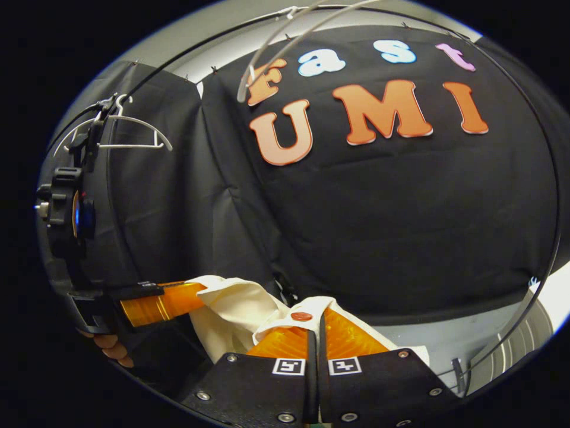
* **the surface at (348, 226) depth (from camera):** 83.1 cm
* **further back: the surface at (300, 122) or the surface at (461, 169):** the surface at (300, 122)
* **depth of the surface at (290, 283):** 106.1 cm
* **the surface at (411, 160) / the surface at (290, 283) distance:** 97.3 cm
* **depth reading for the surface at (411, 160):** 62.1 cm
* **sensor-to-surface at (442, 211) distance:** 60.0 cm
* **the surface at (466, 268) camera depth:** 57.2 cm
* **estimated 3D distance, the surface at (461, 169) to the surface at (466, 268):** 55.8 cm
